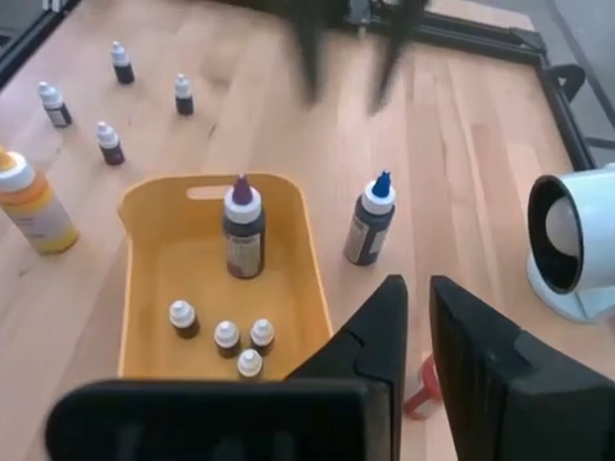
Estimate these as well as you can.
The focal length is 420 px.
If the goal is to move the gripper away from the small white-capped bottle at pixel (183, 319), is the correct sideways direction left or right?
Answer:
right
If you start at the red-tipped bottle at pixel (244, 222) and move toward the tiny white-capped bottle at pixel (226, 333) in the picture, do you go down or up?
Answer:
down
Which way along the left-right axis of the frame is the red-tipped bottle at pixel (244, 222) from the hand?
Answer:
left
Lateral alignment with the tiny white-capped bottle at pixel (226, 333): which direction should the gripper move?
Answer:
left
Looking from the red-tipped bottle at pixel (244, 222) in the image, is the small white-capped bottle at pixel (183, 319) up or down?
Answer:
down
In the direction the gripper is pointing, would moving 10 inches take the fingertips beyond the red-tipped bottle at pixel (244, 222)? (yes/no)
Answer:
yes
